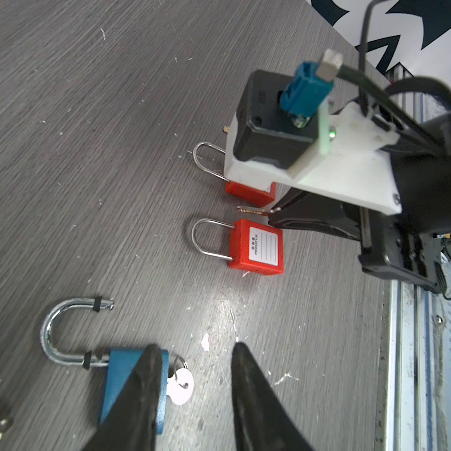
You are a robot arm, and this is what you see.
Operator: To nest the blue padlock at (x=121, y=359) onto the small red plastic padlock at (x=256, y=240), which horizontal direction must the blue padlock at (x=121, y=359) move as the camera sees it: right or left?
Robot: Right
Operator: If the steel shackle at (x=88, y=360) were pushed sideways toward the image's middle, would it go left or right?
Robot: Right
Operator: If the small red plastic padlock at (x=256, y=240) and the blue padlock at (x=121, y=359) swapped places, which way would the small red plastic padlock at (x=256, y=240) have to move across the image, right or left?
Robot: Left
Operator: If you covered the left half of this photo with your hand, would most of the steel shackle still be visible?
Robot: No
